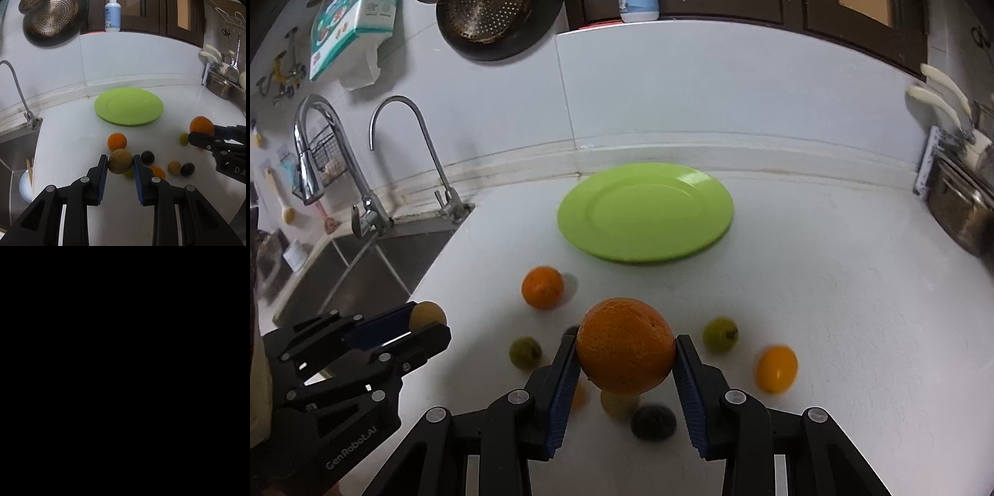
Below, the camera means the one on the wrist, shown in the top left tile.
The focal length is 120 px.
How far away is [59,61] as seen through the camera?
31.6 cm

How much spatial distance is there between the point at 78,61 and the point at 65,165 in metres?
0.337

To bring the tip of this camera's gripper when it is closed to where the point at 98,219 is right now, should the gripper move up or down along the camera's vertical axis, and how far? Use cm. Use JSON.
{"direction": "down", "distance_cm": 11.2}

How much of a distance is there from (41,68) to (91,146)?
33.2 centimetres

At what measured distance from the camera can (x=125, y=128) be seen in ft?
0.980

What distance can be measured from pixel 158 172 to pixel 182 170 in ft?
0.181

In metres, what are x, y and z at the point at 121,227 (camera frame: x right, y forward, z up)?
(-0.002, 0.126, -0.161)

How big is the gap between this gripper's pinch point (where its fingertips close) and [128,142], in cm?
13.5

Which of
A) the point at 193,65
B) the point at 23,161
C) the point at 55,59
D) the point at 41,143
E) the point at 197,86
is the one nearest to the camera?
the point at 41,143

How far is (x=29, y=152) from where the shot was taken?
0.335 metres

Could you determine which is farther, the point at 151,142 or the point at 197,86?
the point at 197,86

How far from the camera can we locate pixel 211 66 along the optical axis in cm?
51.2

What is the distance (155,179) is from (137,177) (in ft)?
0.049

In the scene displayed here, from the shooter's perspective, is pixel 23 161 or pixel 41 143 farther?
pixel 23 161

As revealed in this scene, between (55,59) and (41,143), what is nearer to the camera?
(41,143)

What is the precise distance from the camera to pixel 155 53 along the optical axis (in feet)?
1.386

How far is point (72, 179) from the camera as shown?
18.8cm

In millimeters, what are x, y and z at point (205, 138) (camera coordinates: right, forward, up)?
(98, 111, -17)

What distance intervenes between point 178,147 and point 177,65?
450 millimetres

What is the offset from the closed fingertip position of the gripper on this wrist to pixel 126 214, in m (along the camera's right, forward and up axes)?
(0.011, 0.015, -0.105)

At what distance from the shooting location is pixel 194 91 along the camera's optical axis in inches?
20.31

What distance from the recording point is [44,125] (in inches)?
12.19

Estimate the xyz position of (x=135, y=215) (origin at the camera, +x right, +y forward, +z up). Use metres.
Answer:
(0.021, 0.141, -0.148)

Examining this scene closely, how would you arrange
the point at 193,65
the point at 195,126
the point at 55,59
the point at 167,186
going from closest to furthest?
the point at 167,186 < the point at 195,126 < the point at 55,59 < the point at 193,65

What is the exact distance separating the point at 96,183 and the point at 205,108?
49.2cm

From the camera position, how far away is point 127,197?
0.168 m

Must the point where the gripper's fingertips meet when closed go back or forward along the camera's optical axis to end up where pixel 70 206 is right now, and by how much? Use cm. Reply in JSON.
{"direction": "back", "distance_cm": 8.2}
